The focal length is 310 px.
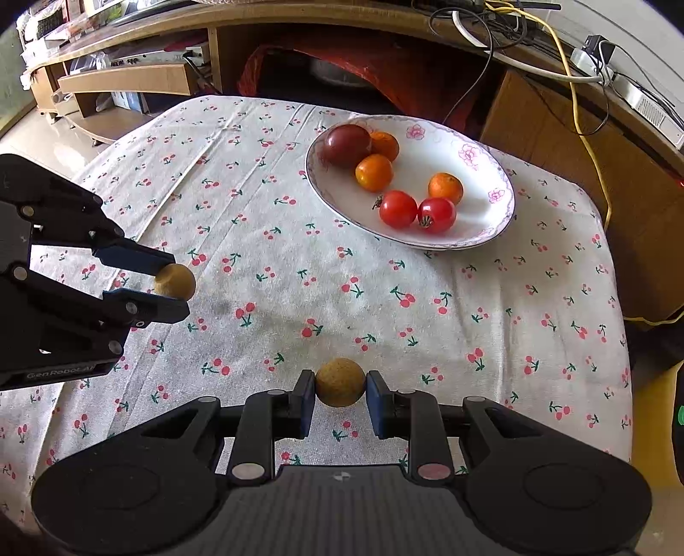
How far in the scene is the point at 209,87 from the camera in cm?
39.2

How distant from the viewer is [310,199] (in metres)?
0.266

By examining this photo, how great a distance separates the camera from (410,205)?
0.227 meters

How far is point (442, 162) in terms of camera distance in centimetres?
29.0

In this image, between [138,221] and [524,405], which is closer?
[524,405]

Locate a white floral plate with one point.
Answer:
[483,170]

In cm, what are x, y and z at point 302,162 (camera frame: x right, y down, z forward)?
(-4.0, -13.5, 28.8)

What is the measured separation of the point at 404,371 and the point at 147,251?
17.7 centimetres

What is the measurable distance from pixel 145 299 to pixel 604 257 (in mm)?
398

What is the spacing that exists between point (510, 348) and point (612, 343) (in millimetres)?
116

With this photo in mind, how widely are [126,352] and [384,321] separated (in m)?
0.184

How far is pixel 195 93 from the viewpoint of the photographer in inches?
14.81

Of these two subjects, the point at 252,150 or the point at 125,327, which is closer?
the point at 125,327

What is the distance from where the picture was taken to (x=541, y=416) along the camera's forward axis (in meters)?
0.178

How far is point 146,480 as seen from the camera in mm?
46

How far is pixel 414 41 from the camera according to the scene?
0.362 m

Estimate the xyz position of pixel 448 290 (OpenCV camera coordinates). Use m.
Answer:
(0.077, -0.008, 0.225)
